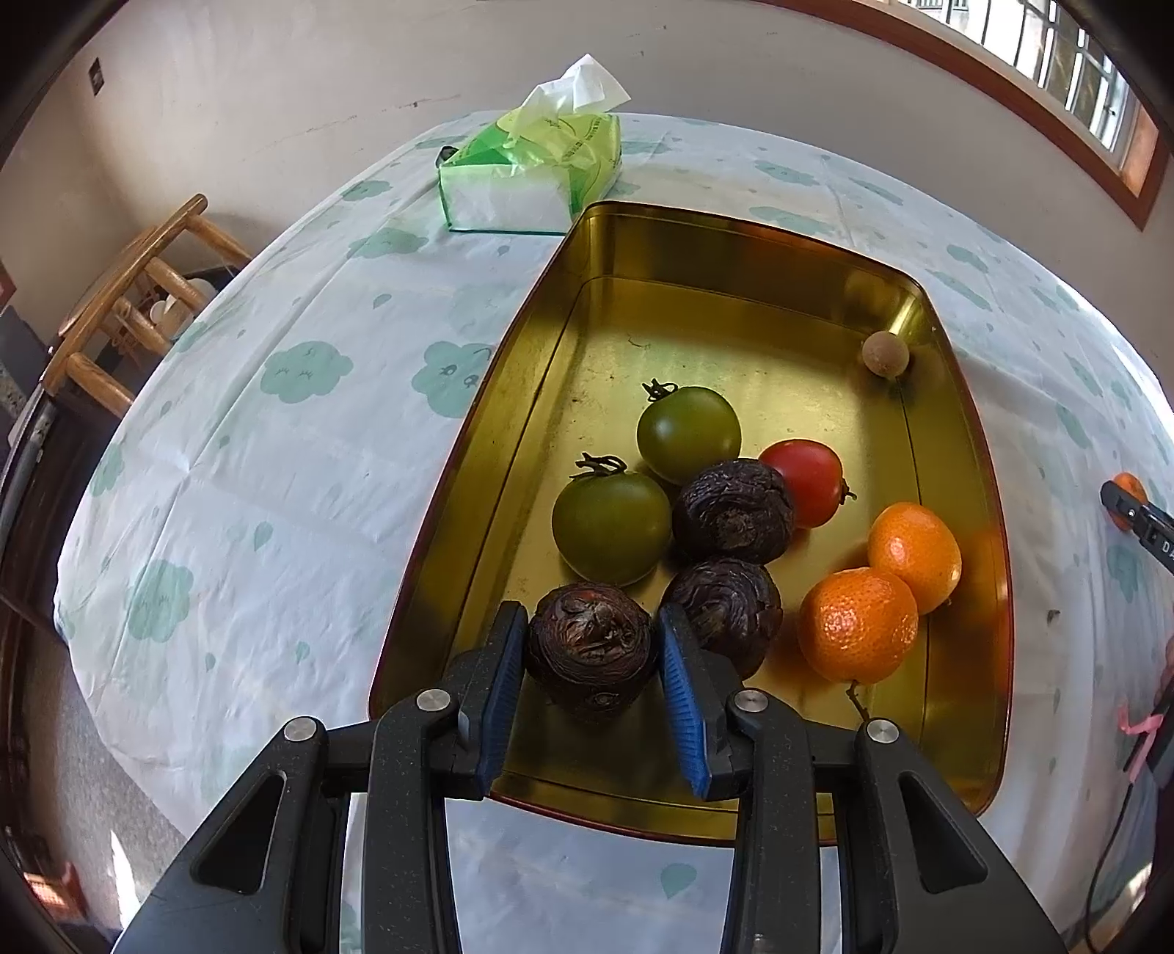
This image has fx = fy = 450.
1. how wide the dark wrinkled fruit @ (590, 649) is? [cm] Answer in a sentence.
A gripper closing on the dark wrinkled fruit @ (590, 649) needs an opening of about 3.3 centimetres.
2. Work out whether the dark wrinkled fruit @ (590, 649) or the tissue pack @ (532, 164) is the more distant one. Answer in a sentence.
Of the two, the dark wrinkled fruit @ (590, 649) and the tissue pack @ (532, 164), the farther is the tissue pack.
